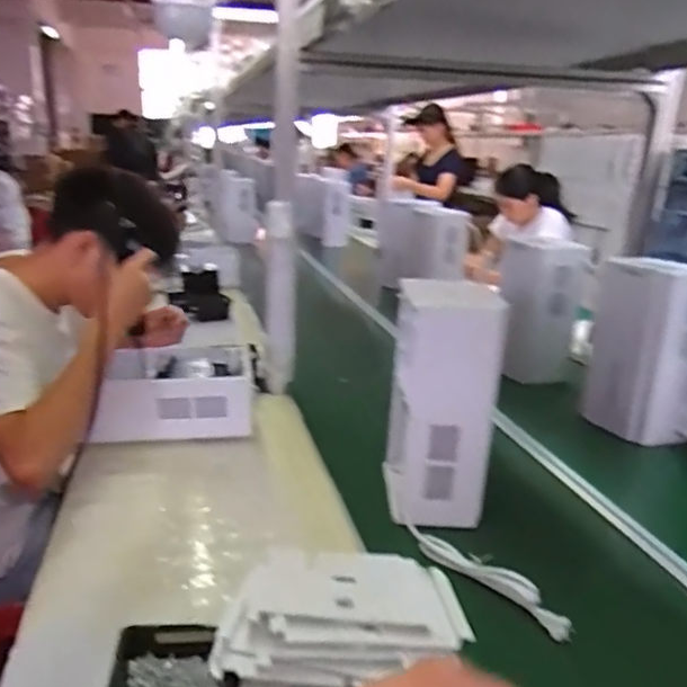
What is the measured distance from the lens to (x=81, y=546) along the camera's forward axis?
929 mm

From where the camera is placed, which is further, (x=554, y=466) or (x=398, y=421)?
(x=398, y=421)

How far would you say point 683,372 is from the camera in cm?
148.9

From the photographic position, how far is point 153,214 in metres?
1.09

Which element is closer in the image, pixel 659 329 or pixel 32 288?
pixel 32 288

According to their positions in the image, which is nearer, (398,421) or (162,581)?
(162,581)

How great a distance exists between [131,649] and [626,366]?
1.28m

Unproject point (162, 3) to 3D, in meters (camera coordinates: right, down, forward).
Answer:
(-0.400, -0.750, 1.451)

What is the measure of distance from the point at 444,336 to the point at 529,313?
35.70 inches

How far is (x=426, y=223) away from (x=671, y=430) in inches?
60.88

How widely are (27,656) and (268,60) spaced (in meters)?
1.65

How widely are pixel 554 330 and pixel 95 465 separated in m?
1.35

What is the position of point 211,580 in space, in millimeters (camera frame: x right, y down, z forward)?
(-182, 327, 886)

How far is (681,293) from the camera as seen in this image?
147.8 cm

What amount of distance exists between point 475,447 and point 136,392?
65.3 centimetres

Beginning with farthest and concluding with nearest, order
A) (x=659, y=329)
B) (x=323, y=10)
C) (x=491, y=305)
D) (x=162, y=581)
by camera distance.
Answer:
(x=659, y=329)
(x=323, y=10)
(x=491, y=305)
(x=162, y=581)

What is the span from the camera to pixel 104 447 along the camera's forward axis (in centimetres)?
126.7

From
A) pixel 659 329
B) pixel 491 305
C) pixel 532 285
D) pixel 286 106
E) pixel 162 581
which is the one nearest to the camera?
pixel 162 581

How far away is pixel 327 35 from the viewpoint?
4.360ft

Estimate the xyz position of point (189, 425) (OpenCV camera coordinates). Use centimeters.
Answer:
(-30.8, 16.4, 129.5)

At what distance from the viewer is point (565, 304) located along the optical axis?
191.2 centimetres

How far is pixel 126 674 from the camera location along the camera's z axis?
658 mm

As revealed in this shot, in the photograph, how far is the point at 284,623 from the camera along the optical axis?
62.9 cm
